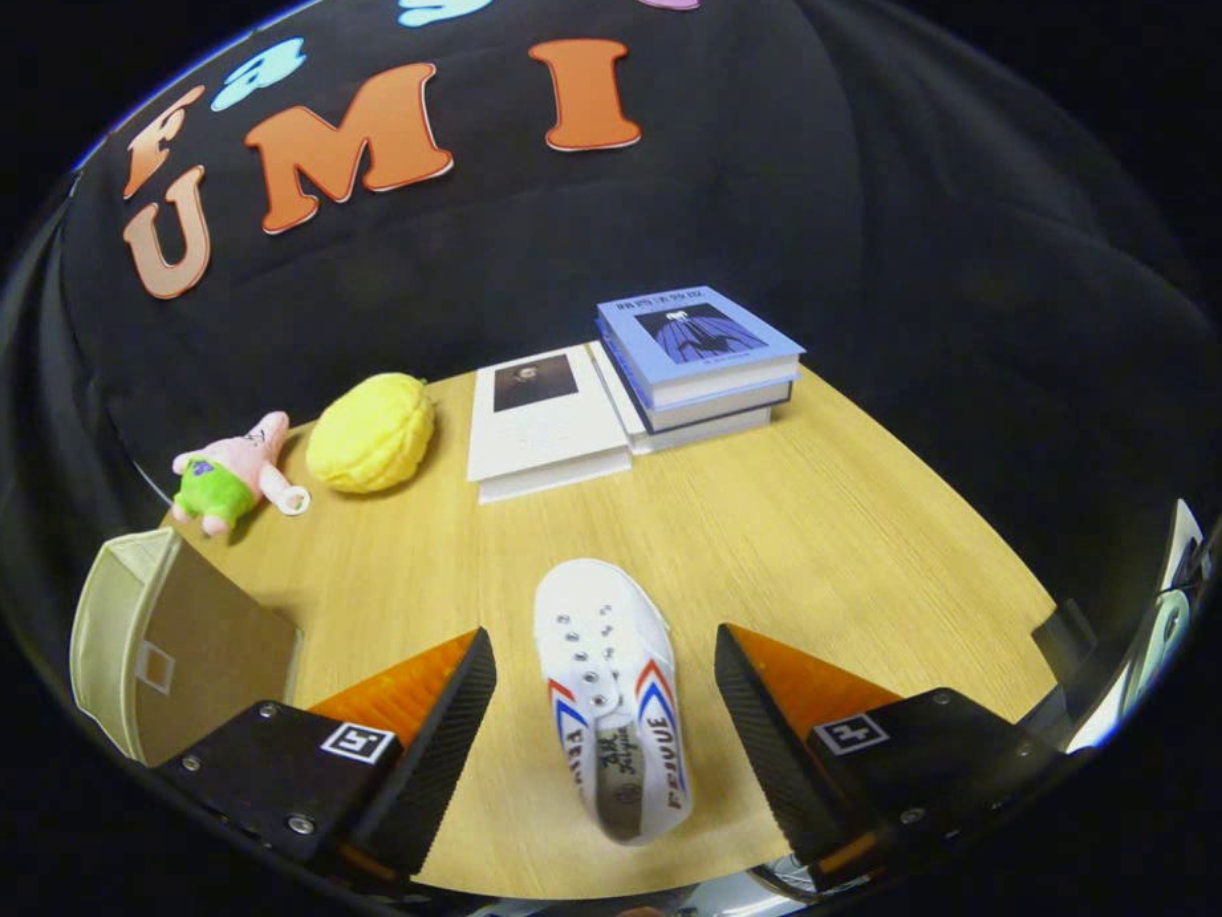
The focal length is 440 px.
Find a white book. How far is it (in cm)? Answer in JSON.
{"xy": [545, 443], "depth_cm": 43.6}
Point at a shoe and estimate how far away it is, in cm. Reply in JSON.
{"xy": [599, 627], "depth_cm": 25.1}
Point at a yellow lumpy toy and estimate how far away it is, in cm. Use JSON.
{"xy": [369, 441], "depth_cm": 41.9}
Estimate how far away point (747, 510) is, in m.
0.358
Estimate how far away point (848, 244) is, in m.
0.675
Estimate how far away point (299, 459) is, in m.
0.585
